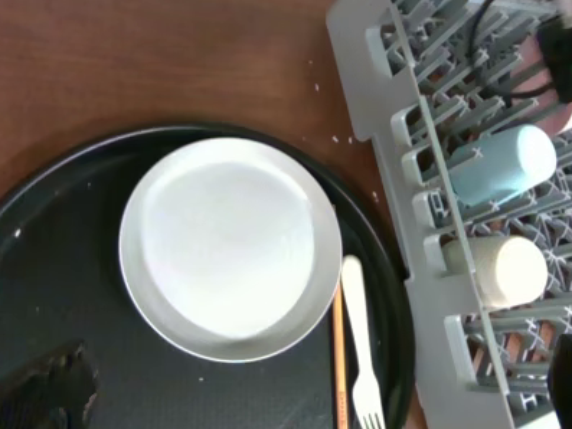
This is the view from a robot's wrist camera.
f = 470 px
Q: State the lateral offset of the light blue cup at column 503, row 164 with respect to the gripper tips. Give it in centimetres.
A: 16.9 cm to the right
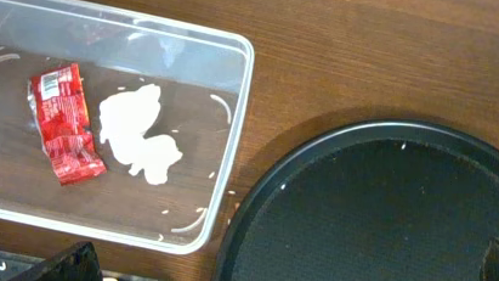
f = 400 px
Q: State the lateral offset of the red wrapper at column 57, row 102 with respect to the gripper tips. Give it in centimetres.
A: 23.7 cm to the left
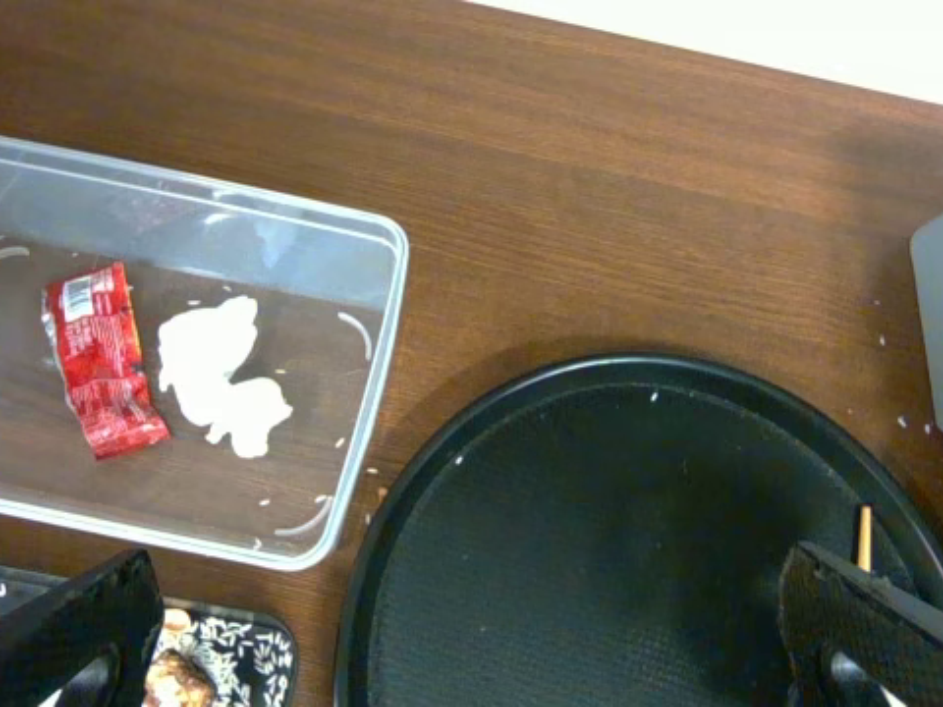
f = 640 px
Q: State the lateral offset of the red wrapper at column 87, row 305 with respect to the gripper tips. Give it in centimetres.
A: 24.1 cm to the left
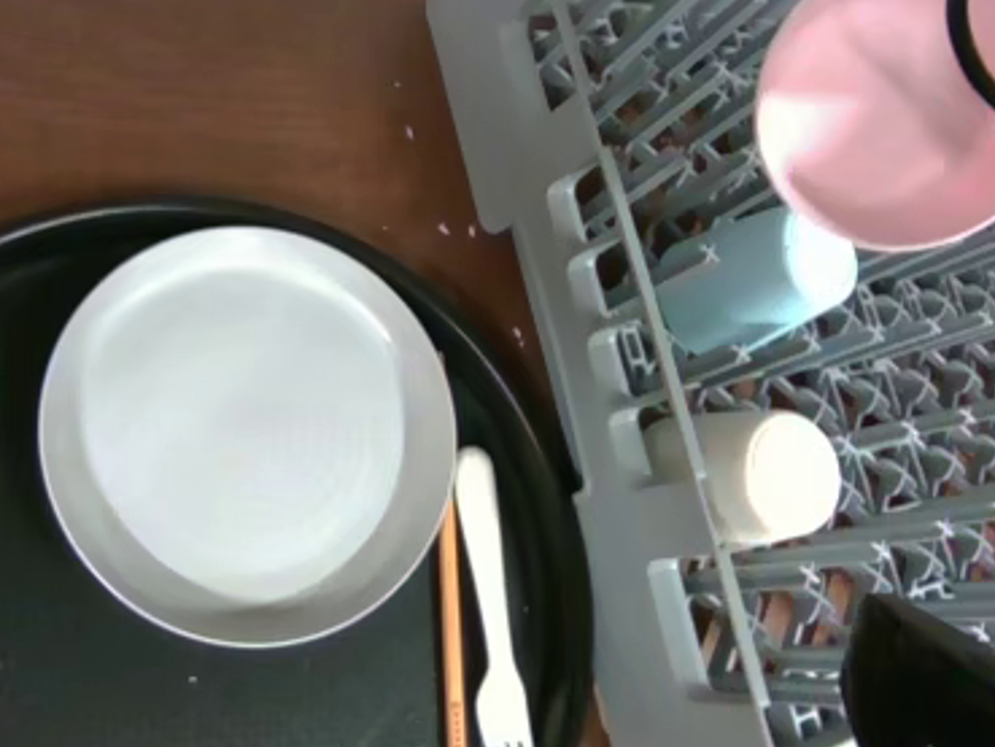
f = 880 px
Q: State the lateral offset of the pink bowl at column 891, row 149 with respect to the gripper tips. Give it in centimetres.
A: 20.7 cm to the right
